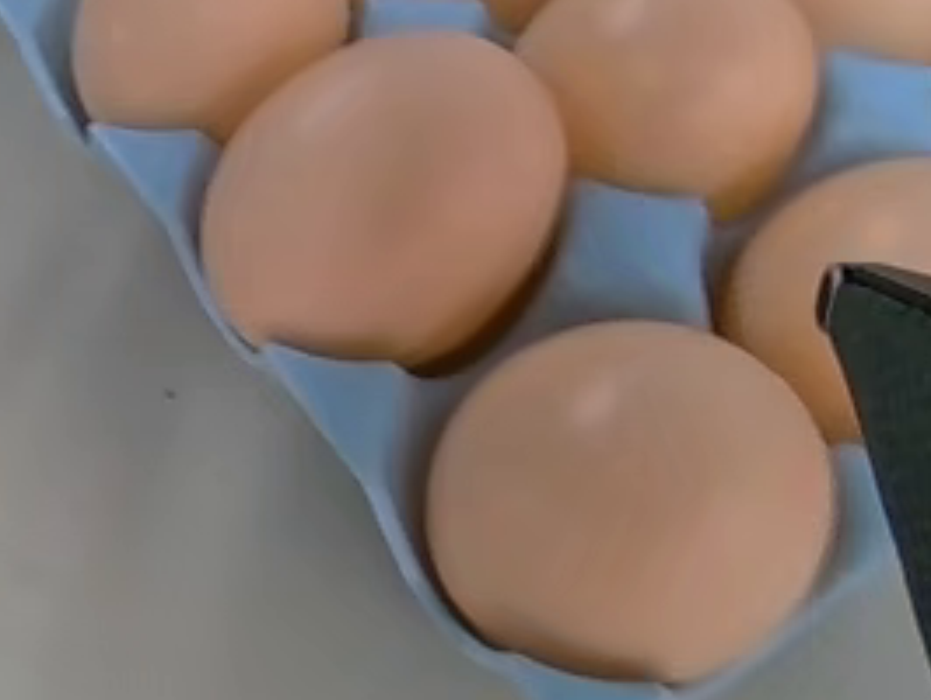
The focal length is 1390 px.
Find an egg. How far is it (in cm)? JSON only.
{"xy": [383, 208], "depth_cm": 17.1}
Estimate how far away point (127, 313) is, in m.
0.222
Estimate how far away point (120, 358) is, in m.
0.215
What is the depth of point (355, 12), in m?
0.224
